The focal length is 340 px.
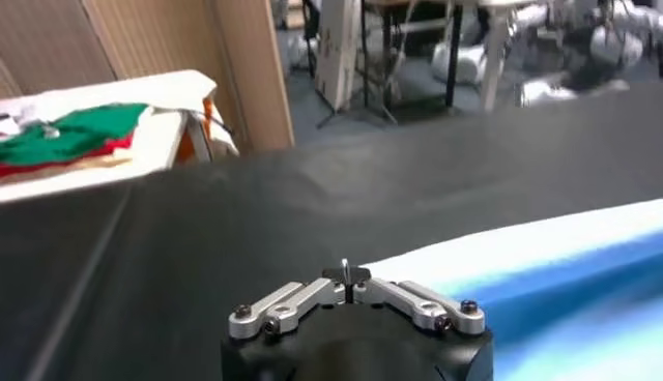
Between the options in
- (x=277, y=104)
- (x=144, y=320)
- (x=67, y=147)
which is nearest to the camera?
(x=144, y=320)

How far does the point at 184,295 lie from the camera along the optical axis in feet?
1.049

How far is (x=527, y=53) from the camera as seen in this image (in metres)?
2.933

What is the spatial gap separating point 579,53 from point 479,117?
172.4 centimetres

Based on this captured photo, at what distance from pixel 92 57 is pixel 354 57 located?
4.939ft

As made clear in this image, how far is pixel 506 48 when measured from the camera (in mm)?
1776

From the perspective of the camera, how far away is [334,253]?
13.53 inches

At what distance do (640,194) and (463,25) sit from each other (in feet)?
9.664

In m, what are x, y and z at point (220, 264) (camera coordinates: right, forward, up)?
(-0.114, 0.347, -0.074)

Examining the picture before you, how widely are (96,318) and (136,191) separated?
208mm

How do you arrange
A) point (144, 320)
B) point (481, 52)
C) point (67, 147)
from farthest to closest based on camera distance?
point (481, 52)
point (67, 147)
point (144, 320)

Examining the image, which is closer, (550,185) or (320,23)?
(550,185)

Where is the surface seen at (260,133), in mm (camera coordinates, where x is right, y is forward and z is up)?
(-365, 1739, 301)

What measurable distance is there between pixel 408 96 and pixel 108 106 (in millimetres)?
2420

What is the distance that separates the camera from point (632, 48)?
161.7cm

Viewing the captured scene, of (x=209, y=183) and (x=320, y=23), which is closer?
(x=209, y=183)

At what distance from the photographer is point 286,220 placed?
392mm

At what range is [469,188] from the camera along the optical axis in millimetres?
404

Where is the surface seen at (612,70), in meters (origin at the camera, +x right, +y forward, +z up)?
(1.464, 1.757, 0.630)

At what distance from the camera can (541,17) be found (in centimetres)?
181.0

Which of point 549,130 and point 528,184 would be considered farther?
point 549,130

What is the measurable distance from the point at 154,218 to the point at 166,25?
4.490 feet

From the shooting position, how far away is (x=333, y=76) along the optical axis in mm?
2554
